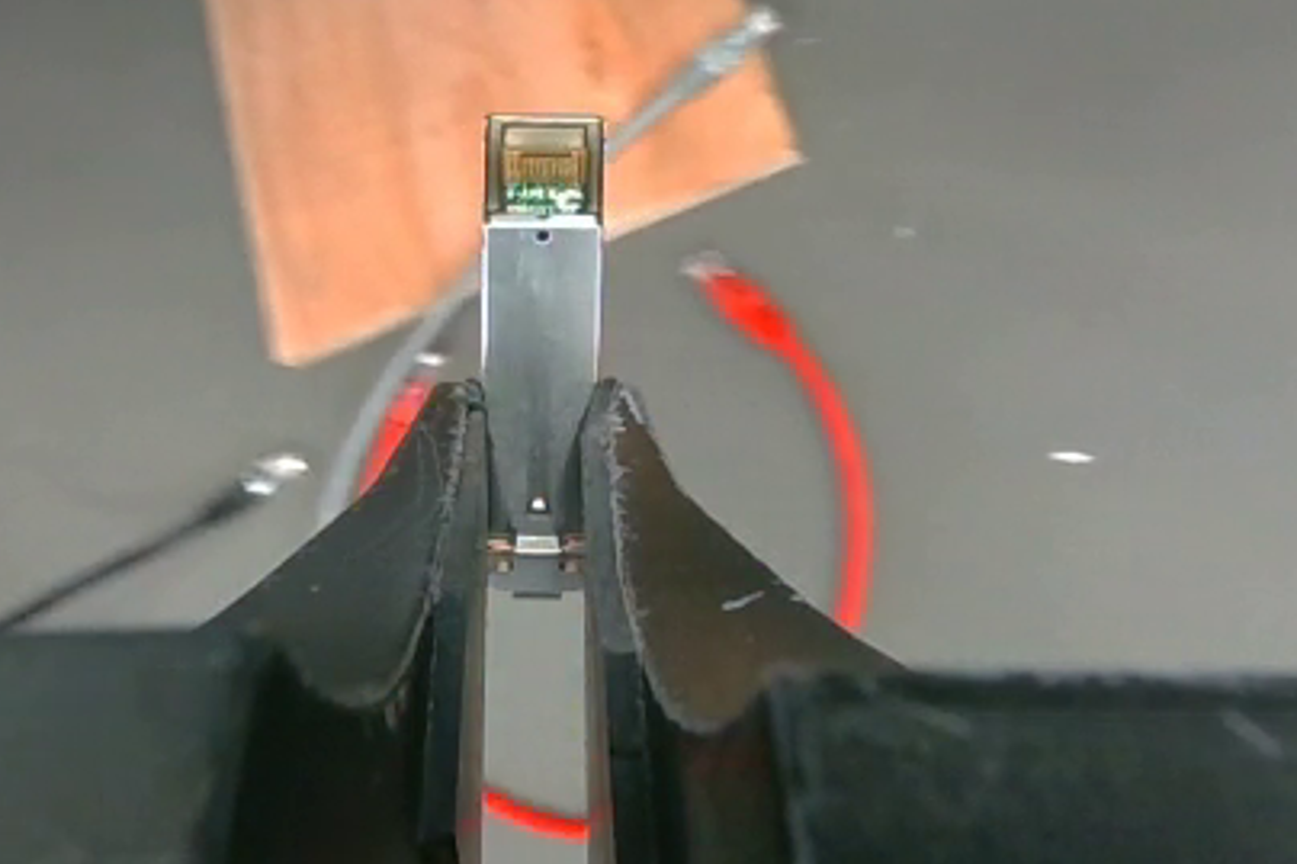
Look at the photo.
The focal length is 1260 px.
> A lid slides in horizontally and hides the plug only after hiding the slim silver module. From which side of the image does it enter: left or right?
Left.
> If the frame stays fixed, which way must the picture move to put the wooden board near (451,30) in the centre, right or left?
Right.
> If the wrist camera were aimed at the slim silver module, which way should it pan to aim at the plug, left or right?
Right.
> Would cropping away the right half of the photo leave the part of the wooden board near (451,30) in it?
Yes.
